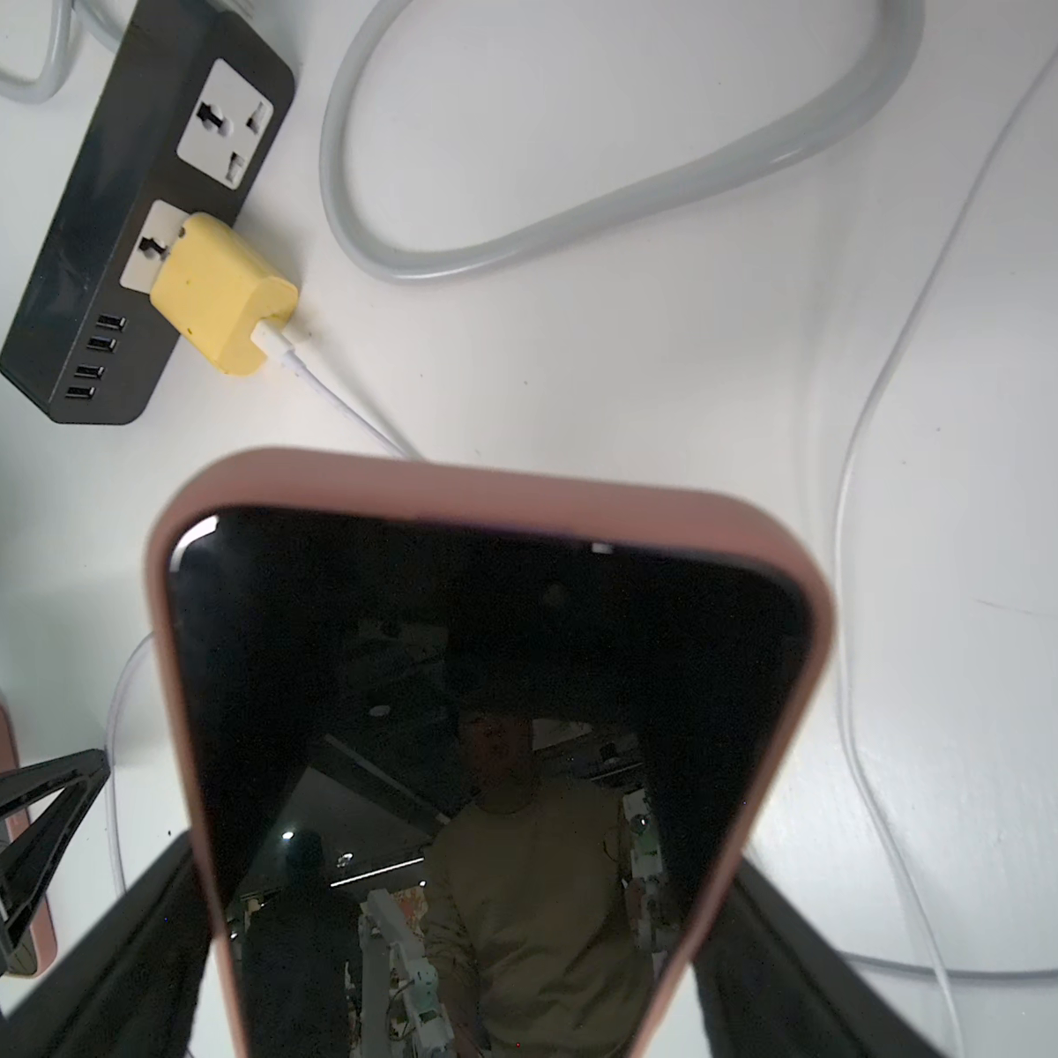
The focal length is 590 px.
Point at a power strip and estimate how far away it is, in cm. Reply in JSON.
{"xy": [153, 212], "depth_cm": 22.2}
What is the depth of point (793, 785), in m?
0.206
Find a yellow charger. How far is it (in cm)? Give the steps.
Location: (225, 307)
Opposite edges: (183, 338), (259, 254)
Span in pixels = √((259 − 183)² + (338 − 254)²) = 113 px
Real span ≈ 4.4 cm
Distance = focal length × real span / span in pixels = 590 × 4.4 / 113 = 23.0 cm
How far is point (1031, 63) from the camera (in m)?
0.168
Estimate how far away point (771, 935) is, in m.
0.071
